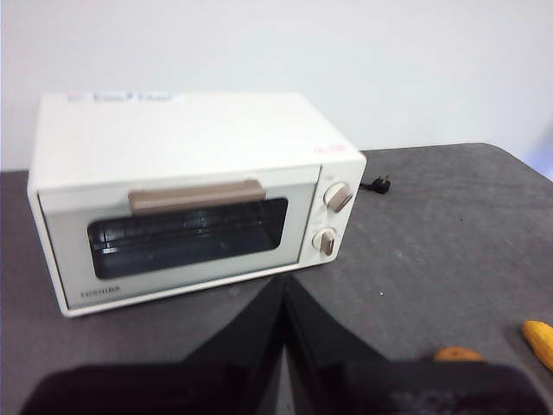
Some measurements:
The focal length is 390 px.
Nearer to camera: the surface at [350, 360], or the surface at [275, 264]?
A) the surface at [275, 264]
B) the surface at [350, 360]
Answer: B)
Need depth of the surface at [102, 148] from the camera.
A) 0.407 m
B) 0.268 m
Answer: A)
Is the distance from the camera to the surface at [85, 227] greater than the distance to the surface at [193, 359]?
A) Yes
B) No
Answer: A)
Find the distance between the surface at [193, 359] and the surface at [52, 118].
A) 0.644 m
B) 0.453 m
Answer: B)
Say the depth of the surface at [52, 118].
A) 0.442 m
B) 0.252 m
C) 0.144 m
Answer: A)
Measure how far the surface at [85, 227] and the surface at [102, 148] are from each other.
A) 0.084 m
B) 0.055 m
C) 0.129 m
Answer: A)
